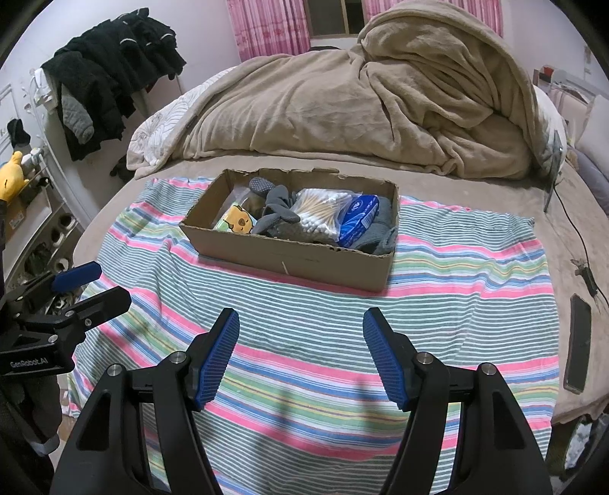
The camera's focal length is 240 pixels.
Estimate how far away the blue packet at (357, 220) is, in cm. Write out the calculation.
True size ~ 3.0 cm
Endpoints: (345, 213), (368, 227)
Size in pixels = sqrt((368 - 345)**2 + (227 - 213)**2) = 27 px
Depth = focal length * true size / size in pixels = 240 * 3.0 / 27 = 26.7 cm
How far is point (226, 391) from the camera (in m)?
0.22
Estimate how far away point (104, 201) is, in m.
1.32
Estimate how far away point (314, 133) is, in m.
0.46
